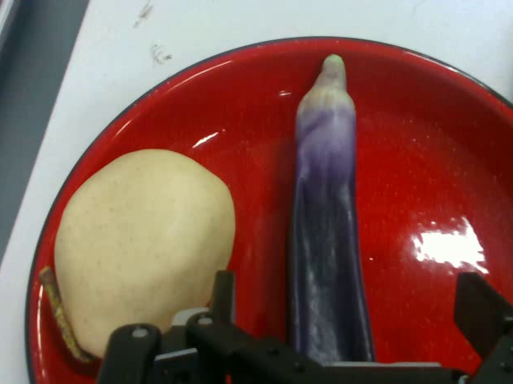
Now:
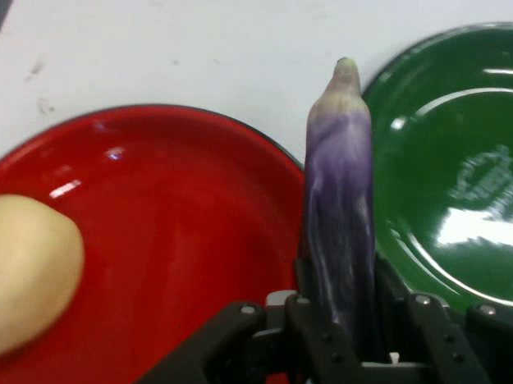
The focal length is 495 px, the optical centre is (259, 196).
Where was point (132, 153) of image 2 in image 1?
[272, 102]
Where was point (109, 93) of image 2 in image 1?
[233, 35]
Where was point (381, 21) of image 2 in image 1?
out of view
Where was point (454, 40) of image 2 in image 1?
out of view
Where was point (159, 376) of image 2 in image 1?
on the gripper
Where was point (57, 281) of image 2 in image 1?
[215, 252]
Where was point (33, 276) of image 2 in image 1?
[193, 246]
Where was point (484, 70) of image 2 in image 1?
out of view
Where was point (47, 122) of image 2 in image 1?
[164, 72]
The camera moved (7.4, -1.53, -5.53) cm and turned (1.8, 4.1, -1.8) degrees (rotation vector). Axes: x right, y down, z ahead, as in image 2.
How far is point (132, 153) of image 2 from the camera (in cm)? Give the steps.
In image 1: (272, 102)
Lens distortion: small
With the camera's turn undone = (272, 102) rotated by (-1.8, -4.1, 1.8) degrees = (239, 118)
Shift in x = 239 − 132 = 107 px
Pixels from centre = 239 − 259 = -20 px
Depth = (focal length × move right − pixels from centre × move ahead) / shift = (495 × 7.4 − (-20) × (-5.53)) / 107 = (3663 − 110.6) / 107 = 3552.4 / 107 = 33.2 cm
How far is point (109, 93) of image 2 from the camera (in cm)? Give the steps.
In image 1: (233, 35)
Lens distortion: small
With the camera's turn undone = (233, 35) rotated by (-1.8, -4.1, 1.8) degrees = (203, 50)
Shift in x = 203 − 109 = 94 px
Pixels from centre = 203 − 259 = -56 px
Depth = (focal length × move right − pixels from centre × move ahead) / shift = (495 × 7.4 − (-56) × (-5.53)) / 94 = (3663 − 309.68) / 94 = 3353.32 / 94 = 35.7 cm
